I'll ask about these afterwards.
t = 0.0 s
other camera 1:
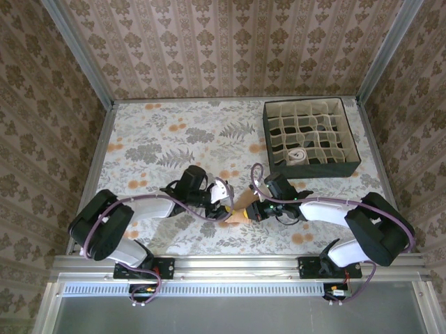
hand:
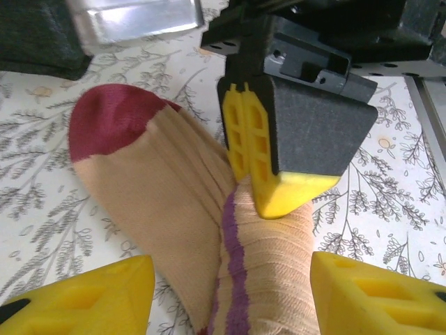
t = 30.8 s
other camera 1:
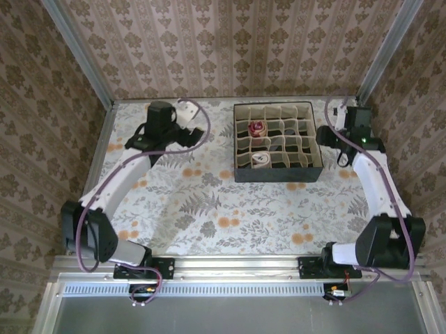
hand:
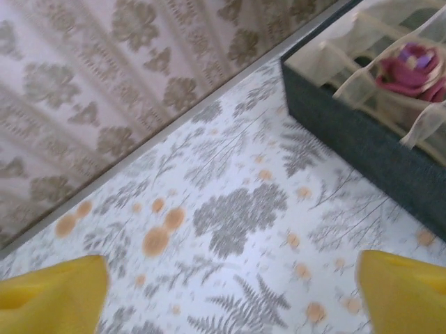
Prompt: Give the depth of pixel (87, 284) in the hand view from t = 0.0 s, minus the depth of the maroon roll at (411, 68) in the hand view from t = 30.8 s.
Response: -19.7 centimetres

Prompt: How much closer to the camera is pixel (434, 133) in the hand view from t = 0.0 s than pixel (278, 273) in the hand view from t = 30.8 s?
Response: 8.9 centimetres

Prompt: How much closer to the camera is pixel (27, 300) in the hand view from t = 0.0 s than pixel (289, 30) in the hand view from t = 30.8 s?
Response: 44.6 centimetres

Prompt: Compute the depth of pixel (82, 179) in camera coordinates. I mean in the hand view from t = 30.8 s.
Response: 49.1 centimetres

